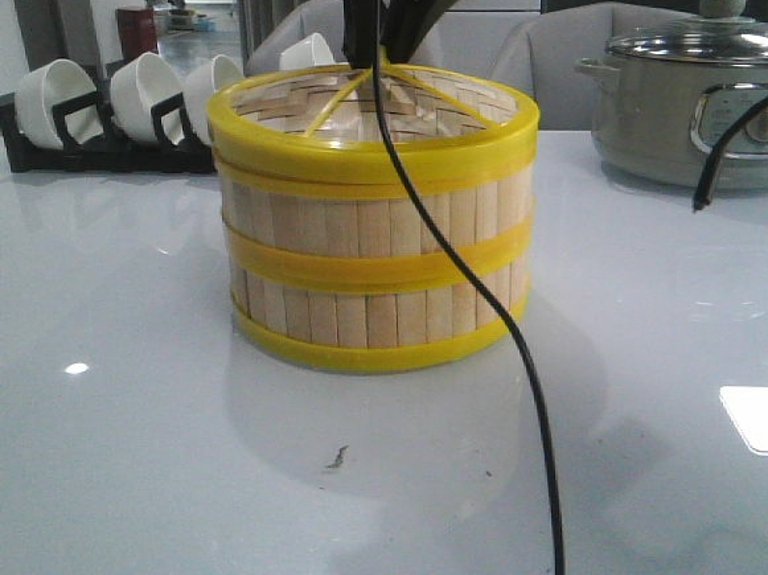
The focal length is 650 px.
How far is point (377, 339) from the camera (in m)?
0.391
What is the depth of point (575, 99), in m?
1.083
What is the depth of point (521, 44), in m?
1.092
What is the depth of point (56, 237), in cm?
60.1
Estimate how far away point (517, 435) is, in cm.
35.4
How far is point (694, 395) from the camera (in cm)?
38.2
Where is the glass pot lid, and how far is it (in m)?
(725, 32), 0.697 m
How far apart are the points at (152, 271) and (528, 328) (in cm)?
31.2
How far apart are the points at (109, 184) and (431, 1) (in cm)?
52.2
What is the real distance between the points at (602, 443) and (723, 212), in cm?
40.4
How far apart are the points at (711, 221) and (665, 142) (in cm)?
9.5
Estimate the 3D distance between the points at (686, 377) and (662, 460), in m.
0.084
